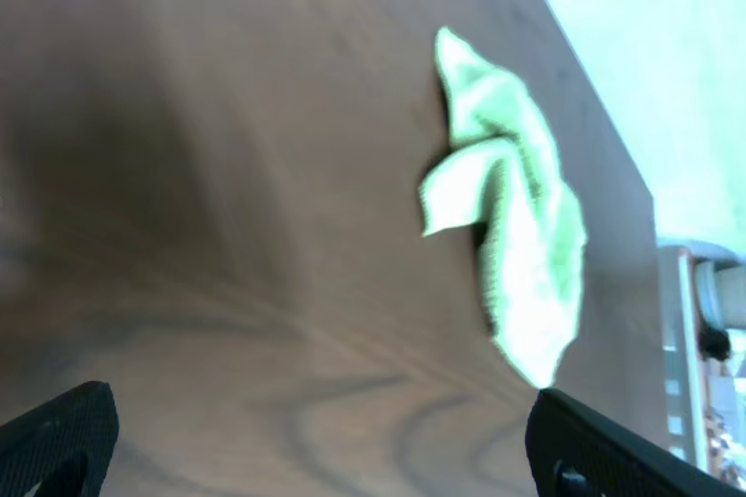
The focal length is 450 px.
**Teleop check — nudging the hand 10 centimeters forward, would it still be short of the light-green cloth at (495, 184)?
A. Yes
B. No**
A.

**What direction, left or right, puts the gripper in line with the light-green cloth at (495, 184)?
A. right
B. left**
A.

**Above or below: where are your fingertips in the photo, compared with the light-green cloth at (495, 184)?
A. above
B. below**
B.

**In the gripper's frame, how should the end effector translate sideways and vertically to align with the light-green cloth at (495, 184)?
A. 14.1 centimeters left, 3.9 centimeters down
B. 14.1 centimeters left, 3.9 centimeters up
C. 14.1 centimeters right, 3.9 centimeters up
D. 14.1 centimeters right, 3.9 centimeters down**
D.

